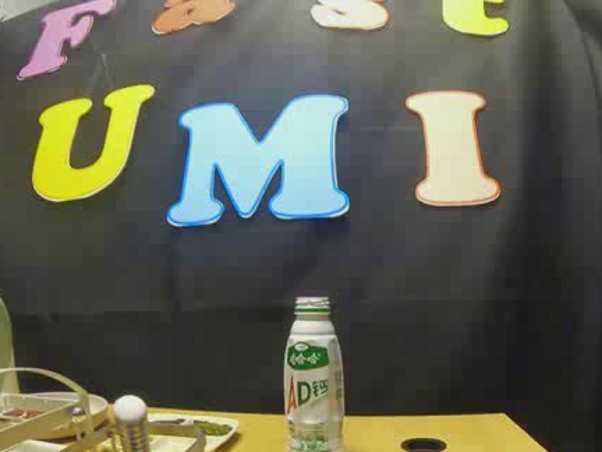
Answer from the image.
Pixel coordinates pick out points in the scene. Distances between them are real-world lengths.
point-to-point distance pixel 268,328–pixel 126,214 = 15.6 in
estimated depth of the bottle seen at 314,385 = 16.0 in
pixel 268,328 camera distance = 30.7 in
depth at pixel 162,191 = 34.9 in
estimated depth of pixel 468,413 = 27.0 in
depth reading for pixel 215,99 = 36.8 in
pixel 126,214 observed depth = 34.9 in
pixel 526,102 z-depth = 33.1 in
